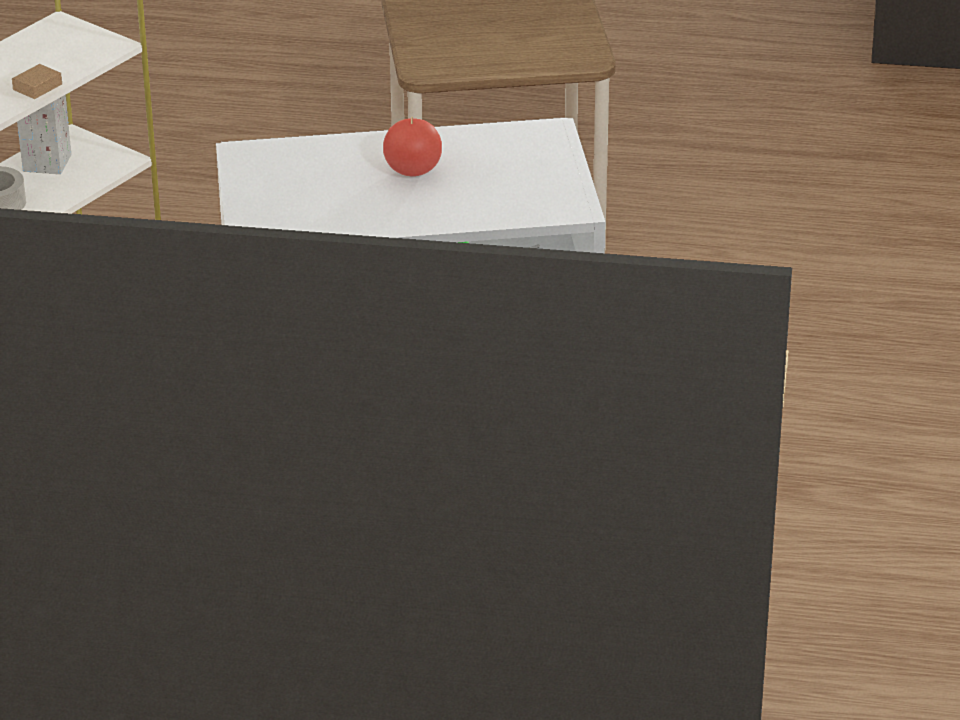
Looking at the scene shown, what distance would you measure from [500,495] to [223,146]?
695mm

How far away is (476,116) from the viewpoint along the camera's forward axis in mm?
6423

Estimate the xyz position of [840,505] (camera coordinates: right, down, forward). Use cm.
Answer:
(66.8, 26.9, 523.8)

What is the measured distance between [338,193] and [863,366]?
6.418ft

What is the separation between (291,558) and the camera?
12.533 feet

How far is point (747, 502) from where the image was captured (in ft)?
11.987

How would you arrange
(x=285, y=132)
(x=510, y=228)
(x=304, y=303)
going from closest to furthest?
(x=304, y=303) < (x=510, y=228) < (x=285, y=132)

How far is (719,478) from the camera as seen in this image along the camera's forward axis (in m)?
3.638

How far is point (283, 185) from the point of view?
3.934 metres

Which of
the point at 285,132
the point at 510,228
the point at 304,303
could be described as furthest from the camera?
the point at 285,132

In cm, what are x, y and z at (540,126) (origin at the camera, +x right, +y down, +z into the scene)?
(8.7, -33.5, 406.3)

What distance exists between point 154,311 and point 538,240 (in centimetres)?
68.5

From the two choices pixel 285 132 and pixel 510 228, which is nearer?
pixel 510 228

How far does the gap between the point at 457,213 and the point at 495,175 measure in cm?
11.3

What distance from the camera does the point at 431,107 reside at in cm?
645.8

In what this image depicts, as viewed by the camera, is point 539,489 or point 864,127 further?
point 864,127

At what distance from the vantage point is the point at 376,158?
3.992 m

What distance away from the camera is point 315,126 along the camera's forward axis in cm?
639.0

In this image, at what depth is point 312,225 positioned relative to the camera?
3.848m

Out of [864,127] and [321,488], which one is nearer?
[321,488]

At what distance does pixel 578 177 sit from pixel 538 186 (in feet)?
0.200

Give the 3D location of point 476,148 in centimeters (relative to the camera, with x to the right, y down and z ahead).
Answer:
(-0.5, -30.0, 401.3)

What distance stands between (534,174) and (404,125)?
0.196m
